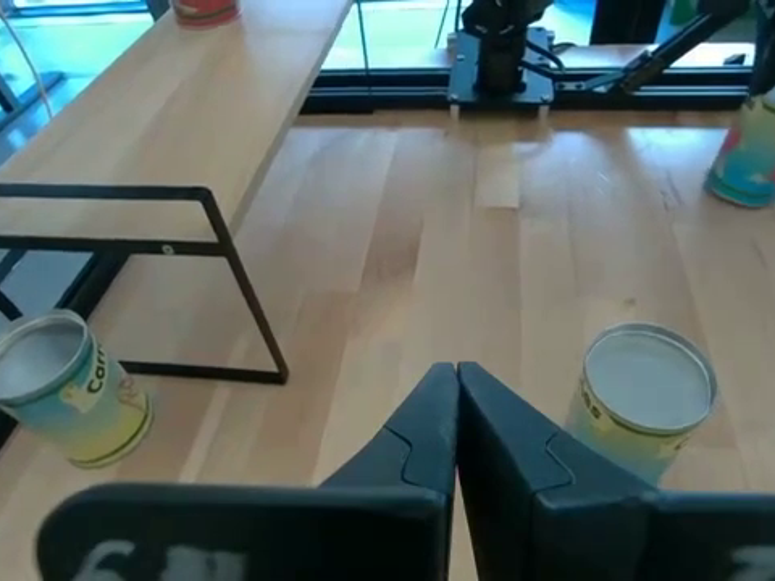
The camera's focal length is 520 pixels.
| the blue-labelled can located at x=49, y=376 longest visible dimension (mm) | 113 |
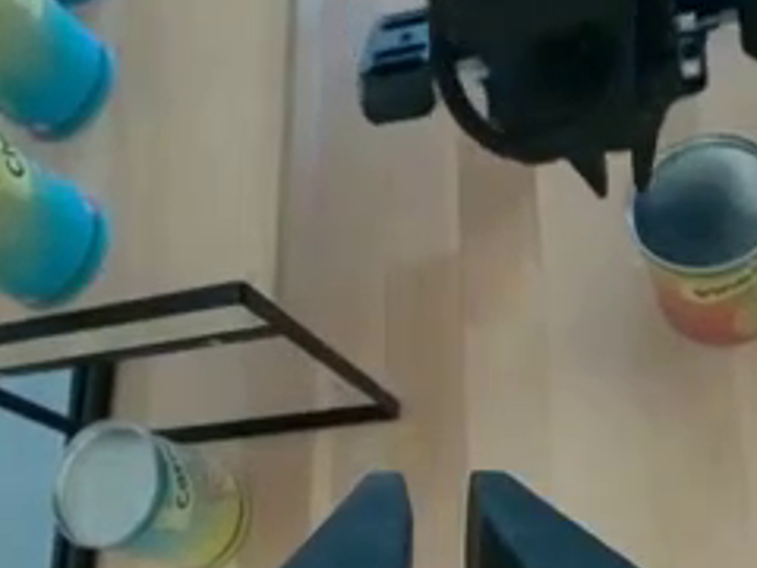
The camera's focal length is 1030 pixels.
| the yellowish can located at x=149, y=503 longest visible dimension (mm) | 111 |
